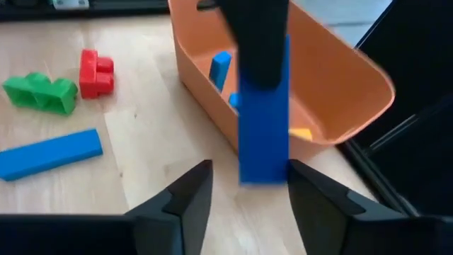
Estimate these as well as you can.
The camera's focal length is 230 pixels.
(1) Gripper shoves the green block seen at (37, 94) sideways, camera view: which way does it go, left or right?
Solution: left
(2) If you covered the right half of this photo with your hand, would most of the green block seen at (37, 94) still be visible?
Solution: yes
